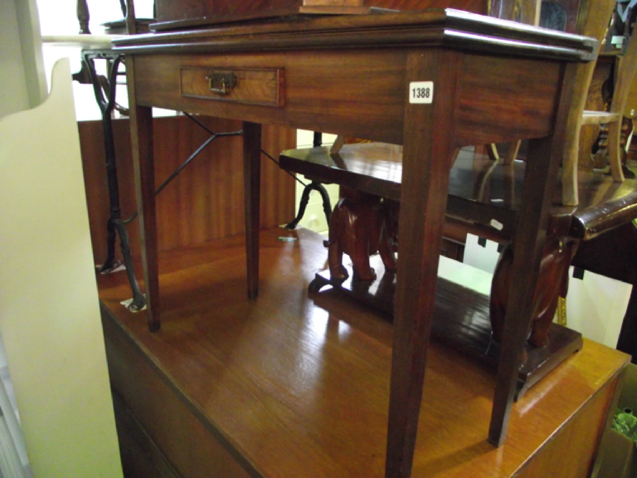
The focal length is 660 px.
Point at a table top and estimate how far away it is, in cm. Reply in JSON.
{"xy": [373, 35], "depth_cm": 102.3}
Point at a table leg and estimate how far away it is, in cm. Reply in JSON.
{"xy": [529, 257], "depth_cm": 129.6}
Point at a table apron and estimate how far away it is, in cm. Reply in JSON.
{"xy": [363, 93], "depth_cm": 106.7}
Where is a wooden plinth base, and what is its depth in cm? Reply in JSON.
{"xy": [461, 322], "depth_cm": 171.9}
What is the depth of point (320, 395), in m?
1.500
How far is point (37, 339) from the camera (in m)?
1.542
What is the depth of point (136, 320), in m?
1.824
